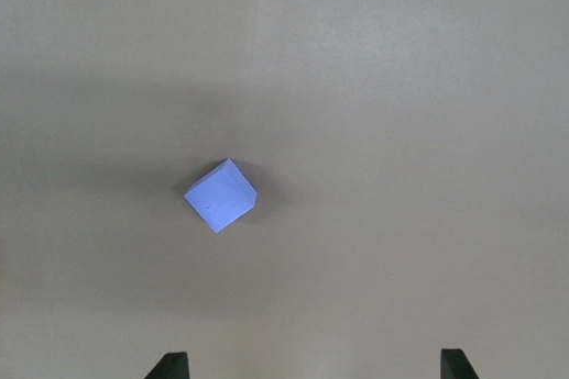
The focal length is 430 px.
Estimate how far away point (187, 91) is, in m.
0.53
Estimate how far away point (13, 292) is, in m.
0.58
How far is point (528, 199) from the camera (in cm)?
62.7
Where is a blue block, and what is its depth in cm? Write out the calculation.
Location: (222, 196)
Endpoints: (206, 176), (238, 217)
Size in pixels = sqrt((238 - 206)**2 + (217 - 176)**2) = 52 px
True size ~ 6.3 cm
Depth = focal length * true size / size in pixels = 430 * 6.3 / 52 = 52.1 cm
